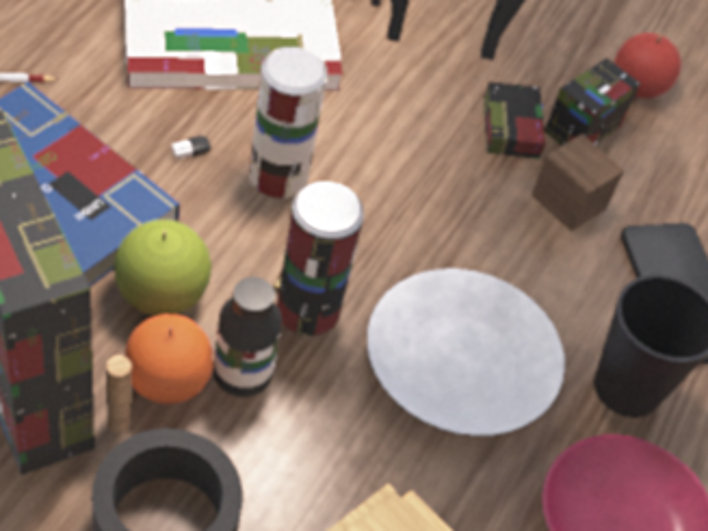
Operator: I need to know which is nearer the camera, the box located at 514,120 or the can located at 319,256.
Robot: can
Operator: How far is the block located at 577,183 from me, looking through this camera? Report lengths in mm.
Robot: 1123
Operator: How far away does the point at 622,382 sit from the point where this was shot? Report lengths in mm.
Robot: 1010
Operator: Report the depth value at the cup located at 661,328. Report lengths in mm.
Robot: 1043
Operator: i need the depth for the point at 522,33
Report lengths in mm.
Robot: 1311
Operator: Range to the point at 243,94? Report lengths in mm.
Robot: 1204
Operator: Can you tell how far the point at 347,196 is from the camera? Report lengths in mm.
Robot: 966
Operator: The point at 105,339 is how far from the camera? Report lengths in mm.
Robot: 1017
